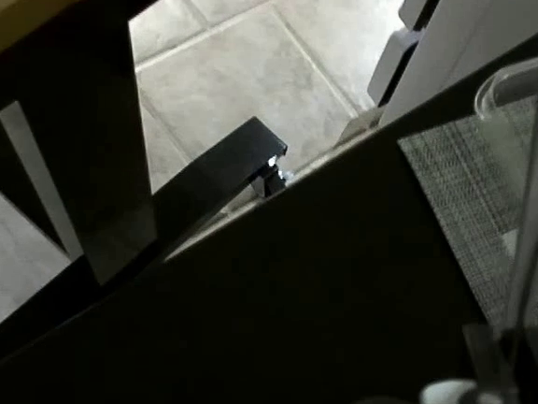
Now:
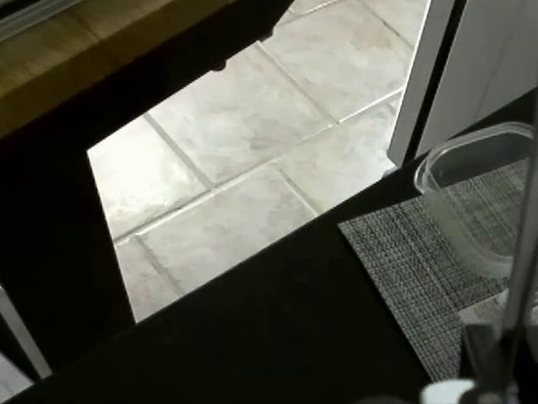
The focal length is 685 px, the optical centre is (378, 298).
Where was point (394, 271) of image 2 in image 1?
[447, 193]
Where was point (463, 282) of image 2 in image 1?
[508, 206]
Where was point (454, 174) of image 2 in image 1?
[508, 96]
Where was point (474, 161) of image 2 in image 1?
[528, 84]
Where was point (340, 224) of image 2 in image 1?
[400, 141]
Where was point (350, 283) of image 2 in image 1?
[406, 202]
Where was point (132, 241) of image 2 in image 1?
hidden
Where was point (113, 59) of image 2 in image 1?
out of view
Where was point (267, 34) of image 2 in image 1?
out of view
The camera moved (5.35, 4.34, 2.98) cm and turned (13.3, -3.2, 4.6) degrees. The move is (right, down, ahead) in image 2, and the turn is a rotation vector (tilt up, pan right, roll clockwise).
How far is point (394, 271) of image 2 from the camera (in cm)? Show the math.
Same point in image 1: (447, 193)
Lens distortion: small
Without the rotation = (447, 193) rotated by (-13.3, 3.2, -4.6) degrees = (483, 346)
Parallax in x = 483 − 394 = 89 px
Pixels from centre = 483 − 378 = 105 px
Depth = (focal length × move right − pixels from centre × move ahead) ÷ parallax = (685 × 5.35 − 105 × 2.98) ÷ 89 = (3664.75 − 312.9) ÷ 89 = 3351.85 ÷ 89 = 37.7 cm
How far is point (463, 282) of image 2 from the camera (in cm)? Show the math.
Same point in image 1: (508, 206)
Lens distortion: small
Without the rotation = (508, 206) rotated by (-13.3, 3.2, -4.6) degrees = (546, 354)
Parallax in x = 546 − 463 = 83 px
Pixels from centre = 546 − 378 = 168 px
Depth = (focal length × move right − pixels from centre × move ahead) ÷ parallax = (685 × 5.35 − 168 × 2.98) ÷ 83 = (3664.75 − 500.64) ÷ 83 = 3164.11 ÷ 83 = 38.1 cm
